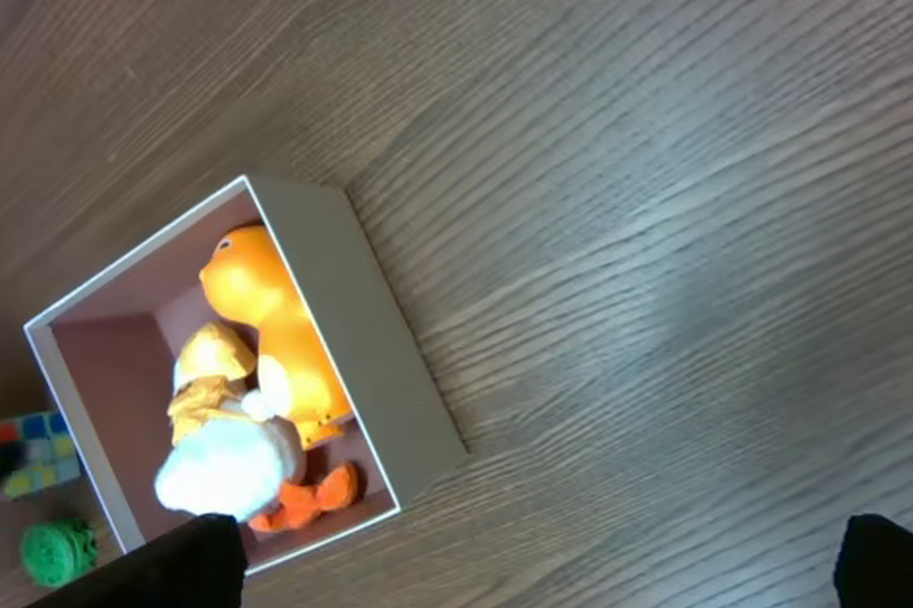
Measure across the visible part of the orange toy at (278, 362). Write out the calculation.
Real size ≈ 13.1 cm
Endpoints: (222, 240), (315, 443)
Size in the image = √((315 - 222)² + (443 - 240)²) = 223 px
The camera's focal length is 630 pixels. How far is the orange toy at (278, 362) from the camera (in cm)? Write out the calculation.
Distance from the camera = focal length × real size / size in the image = 630 × 13.1 / 223 = 37.0 cm
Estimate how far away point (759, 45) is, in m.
0.328
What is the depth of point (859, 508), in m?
0.338
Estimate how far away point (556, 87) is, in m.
0.361
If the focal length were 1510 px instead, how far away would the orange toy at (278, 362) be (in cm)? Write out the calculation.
Distance from the camera = focal length × real size / size in the image = 1510 × 13.1 / 223 = 88.7 cm
